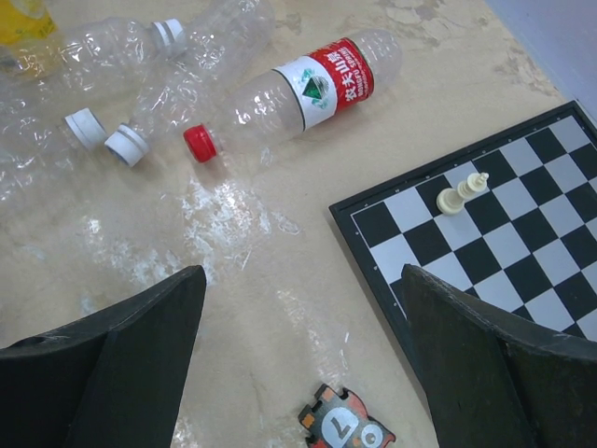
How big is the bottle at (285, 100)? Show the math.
True size: about 22.6 cm
Opposite edges: (190, 149), (399, 44)
Apparent size = sqrt((399 - 190)^2 + (149 - 44)^2) = 234 px
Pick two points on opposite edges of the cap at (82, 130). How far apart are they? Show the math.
True size: about 2.2 cm
Opposite edges: (75, 136), (97, 120)
Apparent size = sqrt((97 - 75)^2 + (136 - 120)^2) = 27 px
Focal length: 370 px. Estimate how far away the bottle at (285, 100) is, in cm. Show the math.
Depth = focal length * true size / apparent size = 370 * 22.6 / 234 = 35.7 cm
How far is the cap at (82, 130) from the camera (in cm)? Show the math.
Depth = focal length * true size / apparent size = 370 * 2.2 / 27 = 30.1 cm
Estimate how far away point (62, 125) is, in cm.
30.9
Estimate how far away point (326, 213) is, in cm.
35.9
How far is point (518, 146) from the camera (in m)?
0.382
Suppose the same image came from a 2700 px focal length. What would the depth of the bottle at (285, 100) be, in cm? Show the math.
Depth = focal length * true size / apparent size = 2700 * 22.6 / 234 = 260.8 cm
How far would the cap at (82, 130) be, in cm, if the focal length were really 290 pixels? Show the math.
Depth = focal length * true size / apparent size = 290 * 2.2 / 27 = 23.6 cm
